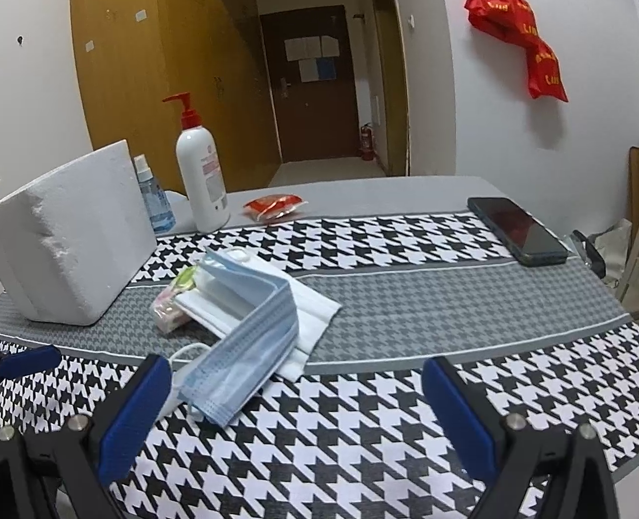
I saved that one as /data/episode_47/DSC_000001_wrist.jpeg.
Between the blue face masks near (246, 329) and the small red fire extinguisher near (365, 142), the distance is 3.641 m.
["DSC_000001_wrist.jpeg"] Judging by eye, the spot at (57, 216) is 0.199 m from the camera.
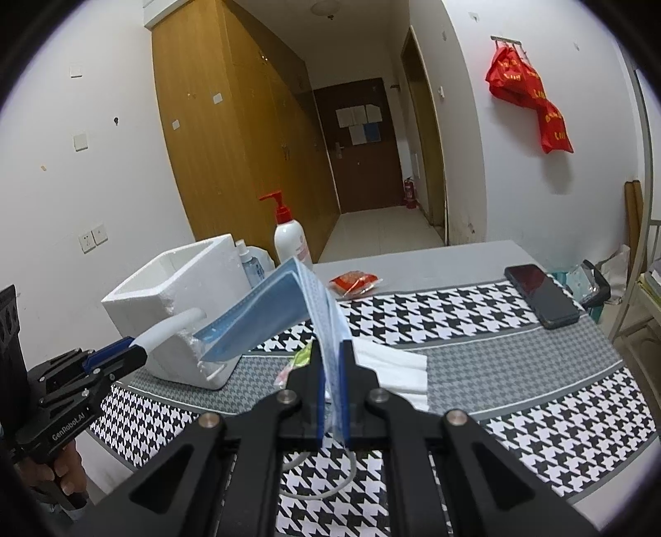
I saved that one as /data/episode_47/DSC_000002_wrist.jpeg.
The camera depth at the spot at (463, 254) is 0.475 m.
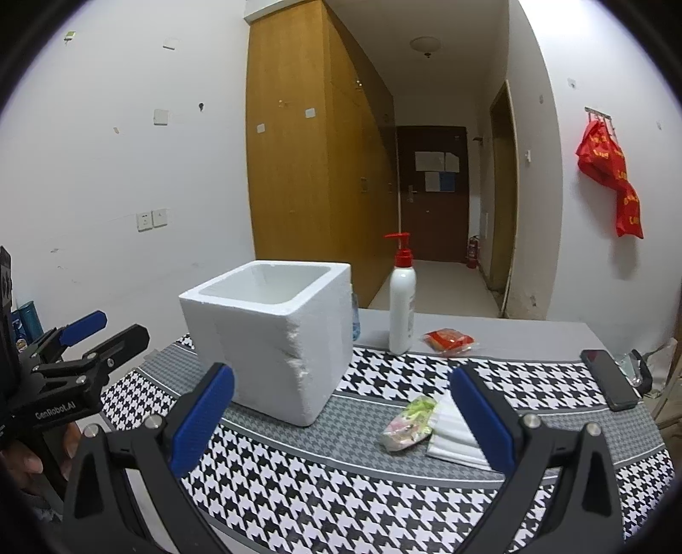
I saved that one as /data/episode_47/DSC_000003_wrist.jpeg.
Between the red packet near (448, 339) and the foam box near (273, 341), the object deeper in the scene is the red packet.
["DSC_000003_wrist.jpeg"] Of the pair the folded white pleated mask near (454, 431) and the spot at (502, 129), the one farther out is the spot at (502, 129).
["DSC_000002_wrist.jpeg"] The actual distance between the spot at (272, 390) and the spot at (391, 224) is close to 2.946 m.
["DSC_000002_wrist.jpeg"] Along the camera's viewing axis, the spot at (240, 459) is 0.047 m out.
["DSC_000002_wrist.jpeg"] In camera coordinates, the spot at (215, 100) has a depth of 1.102 m.
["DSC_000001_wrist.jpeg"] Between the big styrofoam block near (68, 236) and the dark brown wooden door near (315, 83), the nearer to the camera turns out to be the big styrofoam block.
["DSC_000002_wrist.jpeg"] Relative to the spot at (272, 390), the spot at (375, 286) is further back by 0.157 m.
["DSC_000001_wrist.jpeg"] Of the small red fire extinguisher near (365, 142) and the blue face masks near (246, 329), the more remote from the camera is the small red fire extinguisher.
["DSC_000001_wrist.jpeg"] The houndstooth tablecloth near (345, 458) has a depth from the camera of 0.138 m.
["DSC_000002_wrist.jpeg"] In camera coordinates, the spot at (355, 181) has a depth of 3.600 m.
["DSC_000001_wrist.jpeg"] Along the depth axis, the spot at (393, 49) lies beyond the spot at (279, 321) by 1.926 m.
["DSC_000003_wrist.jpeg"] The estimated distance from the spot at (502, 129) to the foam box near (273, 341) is 2.888 m.
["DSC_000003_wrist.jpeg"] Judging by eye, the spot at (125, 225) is 0.821 m from the camera.
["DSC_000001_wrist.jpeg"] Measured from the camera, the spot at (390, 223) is 0.368 m away.
